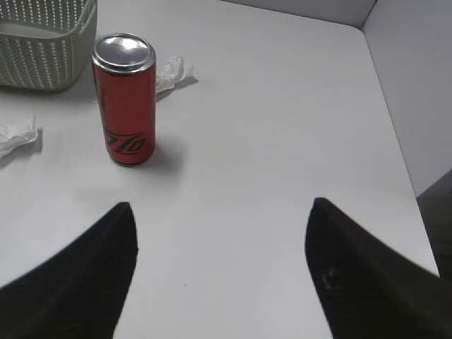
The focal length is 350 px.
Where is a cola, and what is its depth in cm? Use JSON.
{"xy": [126, 99], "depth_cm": 31.3}
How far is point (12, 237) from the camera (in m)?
0.33
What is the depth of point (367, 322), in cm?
7.7
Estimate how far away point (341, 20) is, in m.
0.68
